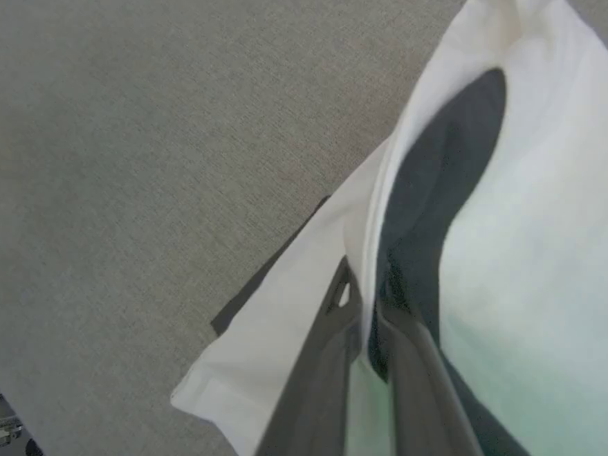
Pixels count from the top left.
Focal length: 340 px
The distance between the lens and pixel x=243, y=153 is 0.19 meters.
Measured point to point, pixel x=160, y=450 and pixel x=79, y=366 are 0.06 meters apart.
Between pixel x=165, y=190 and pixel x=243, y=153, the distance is 0.05 meters.
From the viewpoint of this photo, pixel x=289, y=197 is 0.17 meters away.
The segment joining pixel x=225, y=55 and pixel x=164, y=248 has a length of 0.12 meters.
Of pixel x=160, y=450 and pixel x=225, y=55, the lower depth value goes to pixel x=160, y=450.
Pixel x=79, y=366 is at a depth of 0.18 meters.
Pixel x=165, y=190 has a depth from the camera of 0.19 meters.
